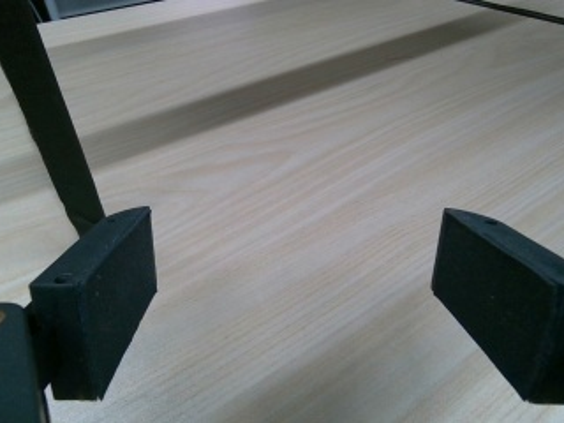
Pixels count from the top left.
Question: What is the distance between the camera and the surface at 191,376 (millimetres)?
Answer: 104

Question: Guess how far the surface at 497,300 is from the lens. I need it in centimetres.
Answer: 7.0

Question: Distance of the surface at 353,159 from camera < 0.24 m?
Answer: Yes

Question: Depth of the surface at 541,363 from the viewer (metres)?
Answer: 0.061

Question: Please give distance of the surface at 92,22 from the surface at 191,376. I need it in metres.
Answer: 0.338

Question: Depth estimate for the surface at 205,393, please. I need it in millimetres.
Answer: 100

